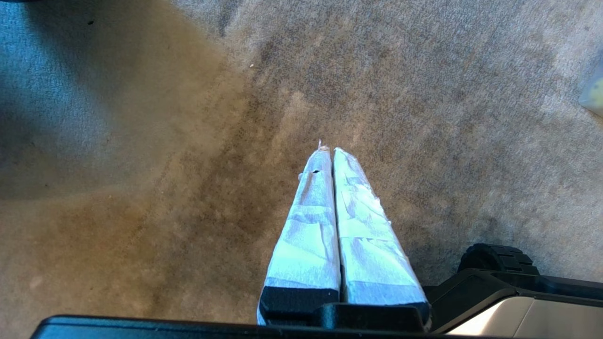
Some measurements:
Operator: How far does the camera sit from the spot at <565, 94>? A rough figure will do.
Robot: 55 cm.
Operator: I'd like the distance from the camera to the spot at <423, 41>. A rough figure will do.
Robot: 54 cm.
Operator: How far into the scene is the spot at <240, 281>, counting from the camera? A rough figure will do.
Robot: 56 cm.
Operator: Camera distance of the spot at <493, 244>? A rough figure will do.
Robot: 56 cm.
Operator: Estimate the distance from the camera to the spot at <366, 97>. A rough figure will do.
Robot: 54 cm.
